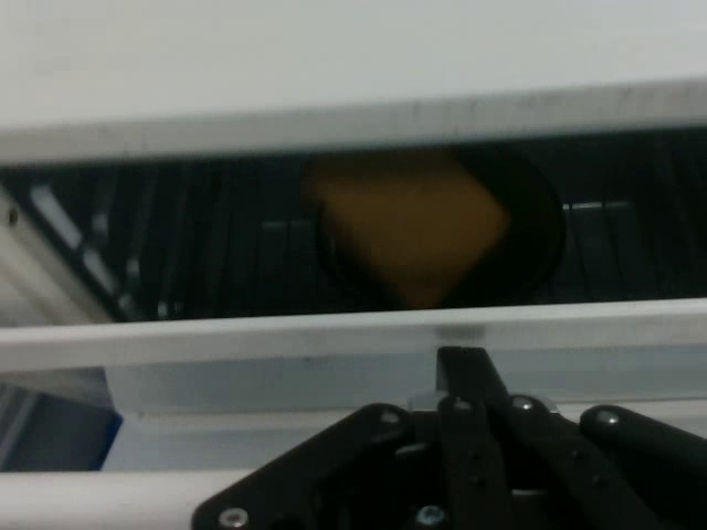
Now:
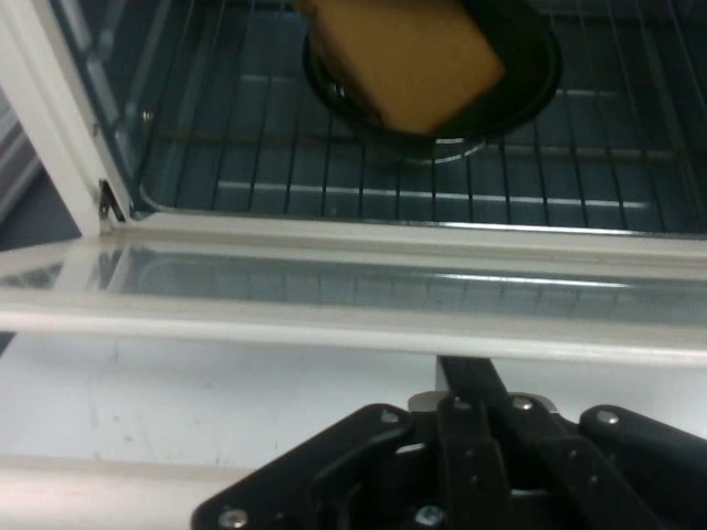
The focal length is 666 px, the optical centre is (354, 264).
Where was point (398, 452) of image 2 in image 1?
moved
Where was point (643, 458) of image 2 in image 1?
on the gripper
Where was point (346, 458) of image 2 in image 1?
on the gripper
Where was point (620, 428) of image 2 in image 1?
on the gripper
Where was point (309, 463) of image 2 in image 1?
on the gripper
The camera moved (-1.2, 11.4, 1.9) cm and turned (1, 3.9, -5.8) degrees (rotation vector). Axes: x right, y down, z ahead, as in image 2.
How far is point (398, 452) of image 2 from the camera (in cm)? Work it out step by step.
Same point in image 1: it moved, so can't triangulate
Estimated depth: about 12.8 cm
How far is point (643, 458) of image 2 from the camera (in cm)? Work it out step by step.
Same point in image 1: it moves with the camera, so can't triangulate
Estimated depth: about 12.8 cm
